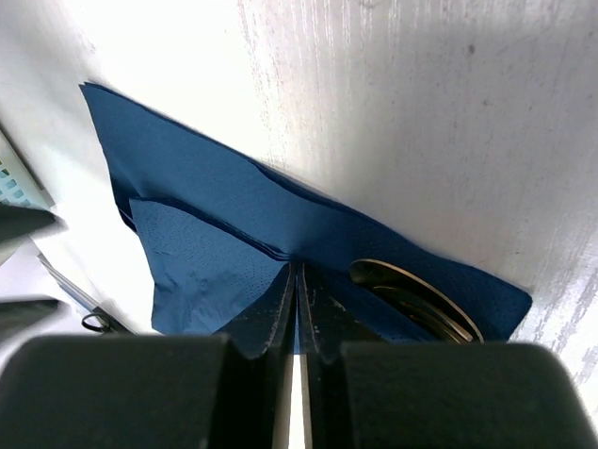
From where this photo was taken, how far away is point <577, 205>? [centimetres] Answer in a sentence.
Point <577, 205> has a depth from the camera of 7.5 centimeters.
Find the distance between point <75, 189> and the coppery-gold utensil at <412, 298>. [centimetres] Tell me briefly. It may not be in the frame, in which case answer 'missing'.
Straight-line distance, point <75, 189> to the coppery-gold utensil at <412, 298>: 27.5 centimeters.
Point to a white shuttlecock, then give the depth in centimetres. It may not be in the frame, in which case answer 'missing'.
missing
